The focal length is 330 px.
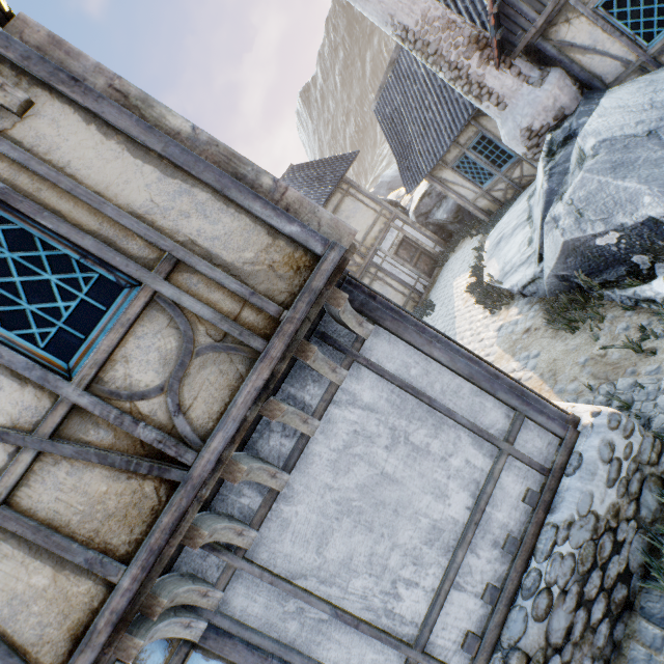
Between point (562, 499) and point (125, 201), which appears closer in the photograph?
point (125, 201)

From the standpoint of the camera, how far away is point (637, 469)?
3.28 metres

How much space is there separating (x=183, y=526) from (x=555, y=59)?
10.3 m

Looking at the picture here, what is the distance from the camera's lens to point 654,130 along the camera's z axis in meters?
4.77

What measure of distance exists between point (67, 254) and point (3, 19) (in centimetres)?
186

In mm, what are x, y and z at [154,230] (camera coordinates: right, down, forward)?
(-1256, -714, 2344)

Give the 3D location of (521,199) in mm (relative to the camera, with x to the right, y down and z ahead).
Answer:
(5721, -3997, 10031)

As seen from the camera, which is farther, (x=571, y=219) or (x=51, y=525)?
(x=571, y=219)

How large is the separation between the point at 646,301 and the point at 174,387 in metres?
6.02

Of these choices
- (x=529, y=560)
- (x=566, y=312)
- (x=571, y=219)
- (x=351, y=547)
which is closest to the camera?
(x=351, y=547)

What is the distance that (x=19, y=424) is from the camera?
2.10 metres

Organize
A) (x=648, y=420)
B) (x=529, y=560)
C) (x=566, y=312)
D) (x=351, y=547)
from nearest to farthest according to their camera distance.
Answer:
(x=351, y=547), (x=529, y=560), (x=648, y=420), (x=566, y=312)

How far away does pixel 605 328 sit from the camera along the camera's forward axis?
16.8 ft

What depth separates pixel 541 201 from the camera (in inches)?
259

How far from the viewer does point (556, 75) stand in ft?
23.2

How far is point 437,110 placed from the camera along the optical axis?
33.3 feet

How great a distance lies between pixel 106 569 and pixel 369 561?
2.03 m

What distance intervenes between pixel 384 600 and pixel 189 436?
229 centimetres

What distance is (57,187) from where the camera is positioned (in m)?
2.30

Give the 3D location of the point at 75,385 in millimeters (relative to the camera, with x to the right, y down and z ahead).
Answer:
(-1669, 347, 2158)

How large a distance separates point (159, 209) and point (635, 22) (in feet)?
29.8

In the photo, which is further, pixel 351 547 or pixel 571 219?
pixel 571 219

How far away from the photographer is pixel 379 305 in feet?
10.6
